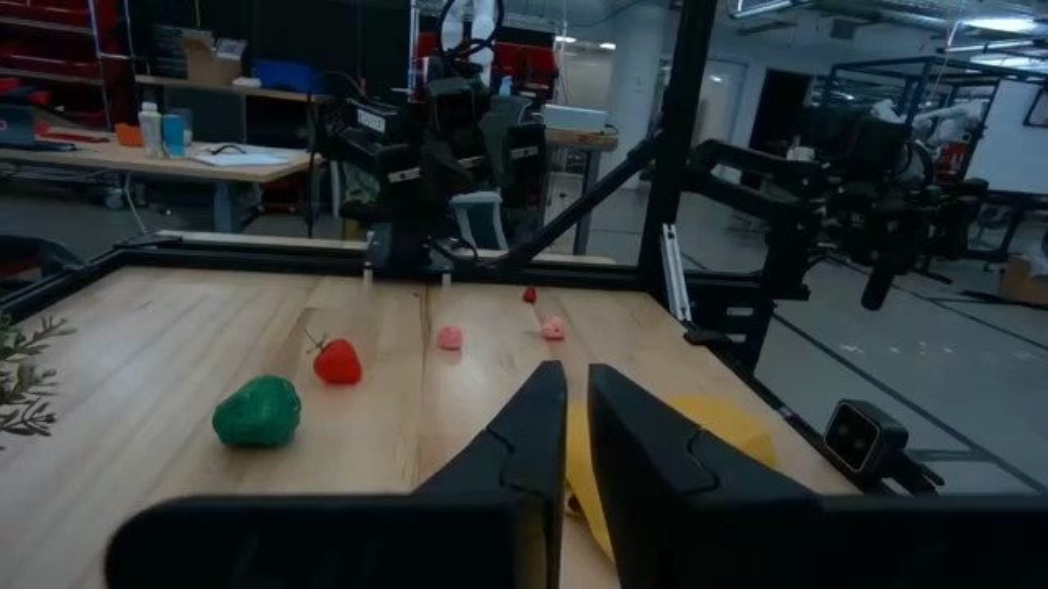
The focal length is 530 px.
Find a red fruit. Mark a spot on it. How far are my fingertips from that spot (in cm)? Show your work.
Where the fingertips would meet: pixel (576, 391), depth ≈ 11.0 cm
Red fruit: pixel (336, 365), depth ≈ 46.4 cm
Ahead = object depth − fingertip depth = 46.4 − 11.0 = 35.4 cm
Right of the fingertips ≈ -17.7 cm
Down from the fingertips ≈ 3.9 cm
Distance = √(ahead² + right² + down²) = √(35.4² + (-17.7)² + 3.9²) = 39.8 cm
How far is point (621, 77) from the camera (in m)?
4.69
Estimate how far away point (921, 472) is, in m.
0.37
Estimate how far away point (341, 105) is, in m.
0.81
